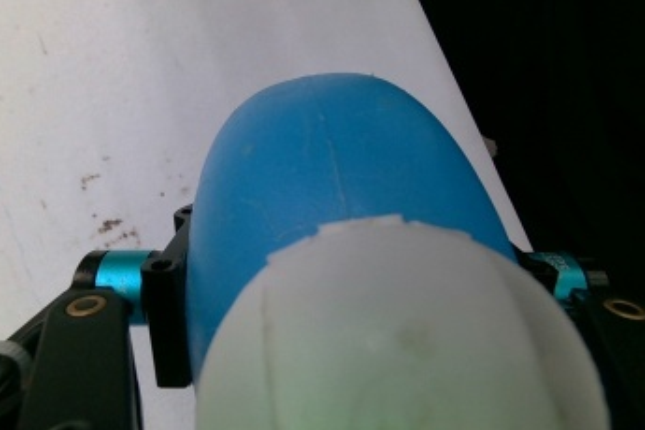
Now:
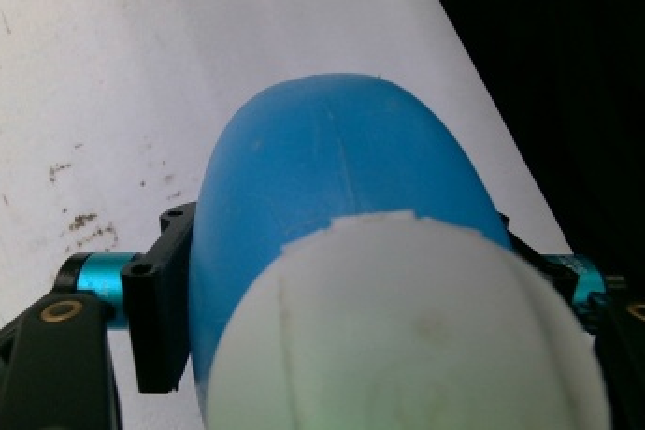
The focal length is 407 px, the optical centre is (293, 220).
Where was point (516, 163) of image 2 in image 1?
[497, 186]
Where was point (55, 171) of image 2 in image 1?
[85, 180]
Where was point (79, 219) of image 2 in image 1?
[107, 224]
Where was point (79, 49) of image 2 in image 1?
[107, 70]
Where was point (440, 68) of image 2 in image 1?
[432, 96]
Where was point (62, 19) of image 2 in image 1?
[92, 42]
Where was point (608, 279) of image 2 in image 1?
on the gripper
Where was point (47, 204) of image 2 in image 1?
[79, 210]
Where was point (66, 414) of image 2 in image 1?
on the gripper
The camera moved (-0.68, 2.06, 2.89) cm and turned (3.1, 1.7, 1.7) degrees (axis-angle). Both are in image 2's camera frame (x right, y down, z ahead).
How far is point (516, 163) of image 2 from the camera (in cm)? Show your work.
Match in image 1: (497, 186)
Lens distortion: small
Corrected for the turn = (497, 186) rotated by (-3.1, -1.7, -1.7) degrees = (481, 203)
Shift in y = 203 - 163 = 40 px
Pixels from centre = 203 - 220 = -17 px
Depth = (focal length * move down - pixels from centre * move ahead) / shift = (407 * 2.06 - (-17) * 2.89) / 40 = (838.42 - (-49.13)) / 40 = 887.55 / 40 = 22.2 cm
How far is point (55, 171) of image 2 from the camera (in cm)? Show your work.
Match in image 1: (85, 180)
Lens distortion: small
Corrected for the turn = (85, 180) rotated by (-3.1, -1.7, -1.7) degrees = (69, 208)
Shift in y = 208 - 171 = 37 px
Pixels from centre = 208 - 220 = -12 px
Depth = (focal length * move down - pixels from centre * move ahead) / shift = (407 * 2.06 - (-12) * 2.89) / 37 = (838.42 - (-34.68)) / 37 = 873.1 / 37 = 23.6 cm
